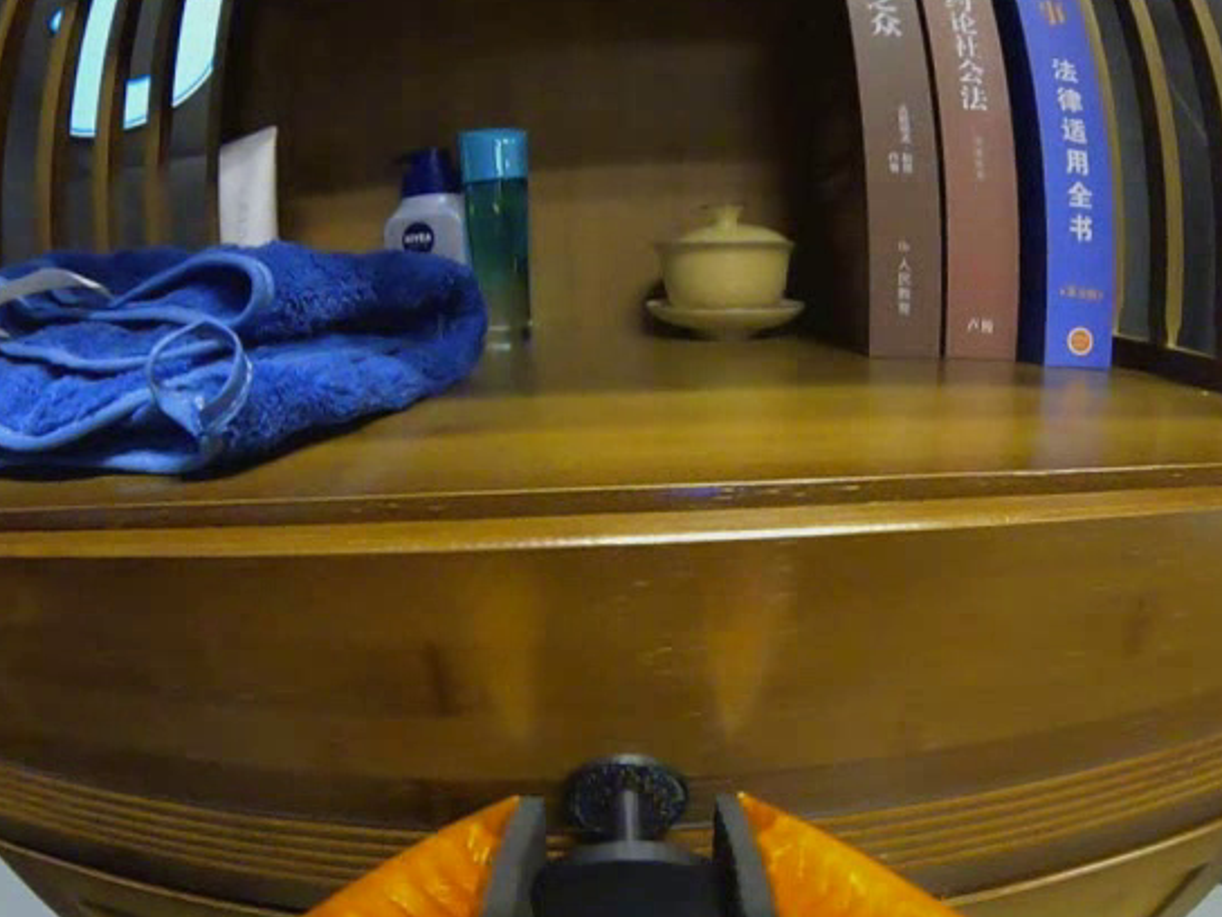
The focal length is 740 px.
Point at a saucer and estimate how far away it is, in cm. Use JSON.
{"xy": [722, 322], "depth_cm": 36.7}
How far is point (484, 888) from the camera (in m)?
0.100
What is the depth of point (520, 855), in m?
0.110
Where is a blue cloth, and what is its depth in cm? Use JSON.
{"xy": [183, 360], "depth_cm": 17.0}
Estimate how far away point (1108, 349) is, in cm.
28.9
